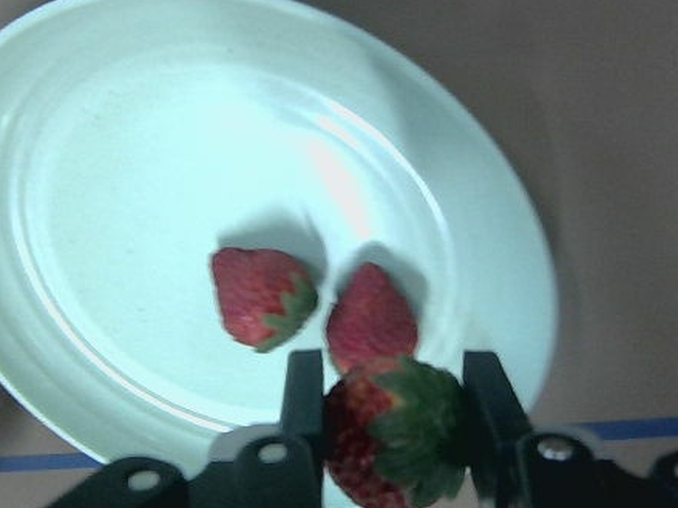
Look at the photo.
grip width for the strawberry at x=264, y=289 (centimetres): 3.3
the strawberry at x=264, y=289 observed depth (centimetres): 23.5
